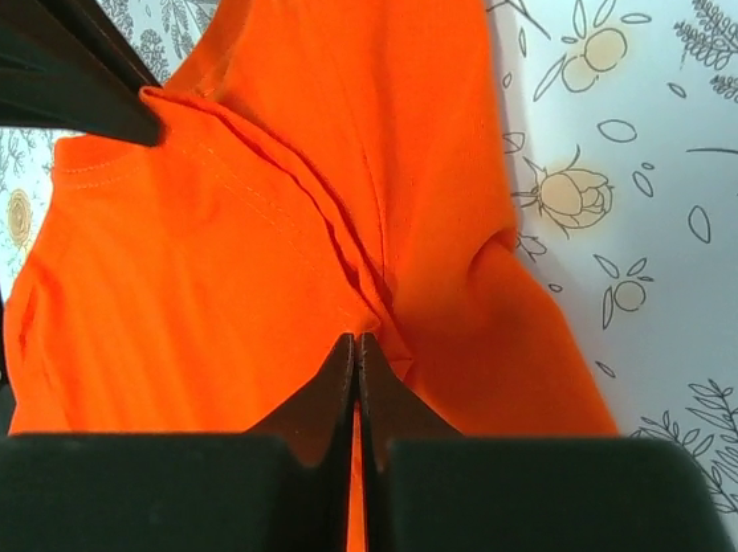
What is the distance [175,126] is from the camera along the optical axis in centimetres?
18.2

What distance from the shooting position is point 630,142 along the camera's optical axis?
132 mm

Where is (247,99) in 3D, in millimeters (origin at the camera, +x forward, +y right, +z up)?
(193, -45, 66)

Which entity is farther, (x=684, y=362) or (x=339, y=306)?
(x=339, y=306)

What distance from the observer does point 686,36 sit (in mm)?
124

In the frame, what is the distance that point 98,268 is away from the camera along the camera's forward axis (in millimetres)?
279

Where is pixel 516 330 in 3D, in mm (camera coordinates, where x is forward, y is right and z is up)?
(142, 40, -15)

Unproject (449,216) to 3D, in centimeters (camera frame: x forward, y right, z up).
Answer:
(14.9, 2.3, 1.7)

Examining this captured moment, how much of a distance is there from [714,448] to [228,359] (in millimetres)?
171

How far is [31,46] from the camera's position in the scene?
5.44 inches

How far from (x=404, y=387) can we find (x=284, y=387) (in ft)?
0.34

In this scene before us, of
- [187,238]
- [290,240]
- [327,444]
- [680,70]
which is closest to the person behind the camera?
[327,444]

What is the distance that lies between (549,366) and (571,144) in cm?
6.0

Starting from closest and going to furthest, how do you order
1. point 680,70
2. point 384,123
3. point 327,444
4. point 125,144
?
point 327,444, point 680,70, point 384,123, point 125,144

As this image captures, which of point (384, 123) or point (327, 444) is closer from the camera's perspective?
point (327, 444)

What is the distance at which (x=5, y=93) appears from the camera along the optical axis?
0.15 meters

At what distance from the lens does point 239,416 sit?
8.58 inches

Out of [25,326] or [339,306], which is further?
[25,326]

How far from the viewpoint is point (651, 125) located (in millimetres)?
129

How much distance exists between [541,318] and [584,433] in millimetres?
31

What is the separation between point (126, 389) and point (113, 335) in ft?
0.10

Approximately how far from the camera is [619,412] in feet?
0.45
